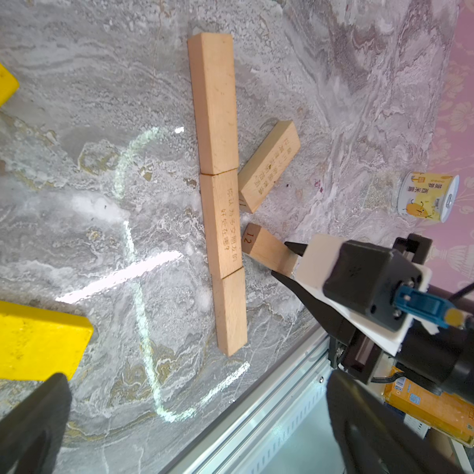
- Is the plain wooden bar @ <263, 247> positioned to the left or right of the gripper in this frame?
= right
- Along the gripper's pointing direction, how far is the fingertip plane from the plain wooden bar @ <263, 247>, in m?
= 0.137
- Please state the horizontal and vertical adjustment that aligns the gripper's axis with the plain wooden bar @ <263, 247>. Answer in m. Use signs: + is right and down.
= 0.056, 0.026
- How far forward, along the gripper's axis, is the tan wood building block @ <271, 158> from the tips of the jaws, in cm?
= 14.9
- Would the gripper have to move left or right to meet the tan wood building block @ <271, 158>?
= right
